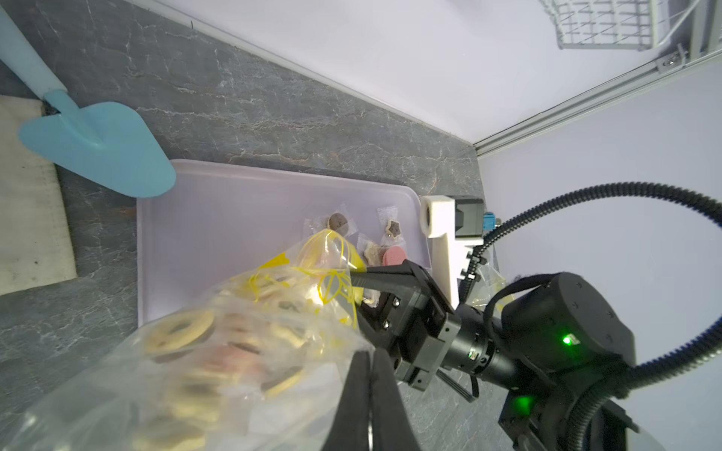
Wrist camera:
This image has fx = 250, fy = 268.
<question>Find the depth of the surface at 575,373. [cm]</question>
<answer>It's 17 centimetres away.</answer>
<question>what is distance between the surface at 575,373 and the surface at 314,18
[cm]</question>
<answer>Roughly 41 centimetres.</answer>
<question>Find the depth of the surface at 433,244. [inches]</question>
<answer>I'd estimate 8 inches.</answer>
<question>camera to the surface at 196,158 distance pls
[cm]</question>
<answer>It's about 25 centimetres away.</answer>
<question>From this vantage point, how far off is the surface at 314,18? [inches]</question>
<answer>Its depth is about 12 inches.</answer>
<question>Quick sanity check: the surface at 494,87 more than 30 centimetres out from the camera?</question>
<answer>Yes</answer>
